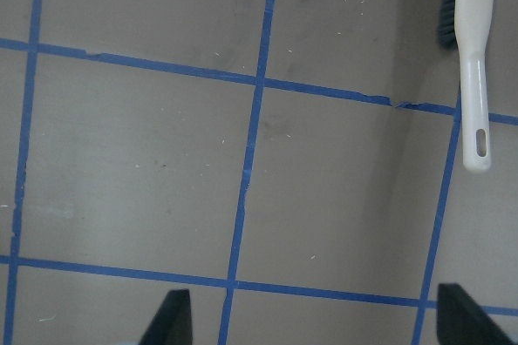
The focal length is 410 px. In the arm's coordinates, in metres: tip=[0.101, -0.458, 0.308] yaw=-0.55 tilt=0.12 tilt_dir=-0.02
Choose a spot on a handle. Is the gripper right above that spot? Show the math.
Handle: pixel (475, 131)
Spot straight below the gripper: (266, 189)
Error right in the image ≈ 0.200 m
Error up in the image ≈ 0.062 m
Image right, in the arm's axes = (cos(yaw), sin(yaw)) = (cos(-0.55), sin(-0.55)) = (0.853, -0.523)
Image up, in the arm's axes = (-sin(yaw), cos(yaw)) = (0.523, 0.853)
Move = error right * image right + error up * image up = 0.200 * (0.853, -0.523) + 0.062 * (0.523, 0.853) = (0.203, -0.052) m
New position = tip + move = (0.101, -0.458) + (0.203, -0.052) = (0.304, -0.510) m
Length of the move = sqrt(0.203^2 + (-0.052)^2) = 0.210 m
Lined up (within 0.02 m)? 0.210 >= 0.02, so no
